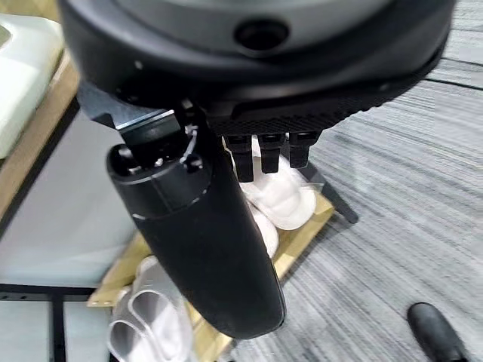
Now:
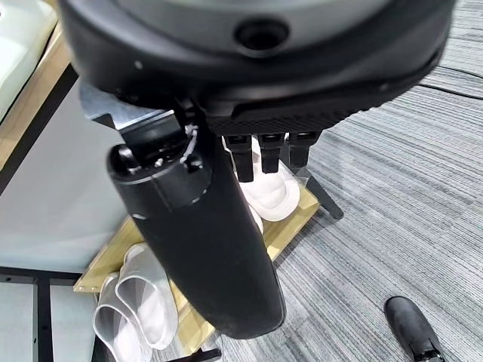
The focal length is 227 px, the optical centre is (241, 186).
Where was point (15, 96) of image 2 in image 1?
[26, 118]
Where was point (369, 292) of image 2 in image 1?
[390, 299]
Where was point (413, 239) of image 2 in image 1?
[434, 242]
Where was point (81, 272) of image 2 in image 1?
[94, 287]
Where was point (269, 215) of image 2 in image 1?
[284, 223]
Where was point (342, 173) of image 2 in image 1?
[355, 175]
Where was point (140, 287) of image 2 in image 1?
[154, 301]
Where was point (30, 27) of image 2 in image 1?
[38, 45]
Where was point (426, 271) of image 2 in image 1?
[449, 275]
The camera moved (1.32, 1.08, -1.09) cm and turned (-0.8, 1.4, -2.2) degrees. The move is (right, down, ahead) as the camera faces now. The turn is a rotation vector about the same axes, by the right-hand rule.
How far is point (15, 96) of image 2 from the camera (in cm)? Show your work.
Match in image 1: (26, 118)
Lens distortion: small
With the camera's turn undone = (26, 118) rotated by (0.8, -1.4, 2.2) degrees = (17, 104)
Disparity in y = 104 − 96 = 8 px, too small to triangulate
Depth ≈ 17.0 cm
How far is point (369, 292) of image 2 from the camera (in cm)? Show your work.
Match in image 1: (390, 299)
Lens distortion: small
With the camera's turn undone = (390, 299) rotated by (0.8, -1.4, 2.2) degrees = (377, 299)
Disparity in x = 377 − 369 = 8 px, too small to triangulate
Depth ≈ 55.0 cm
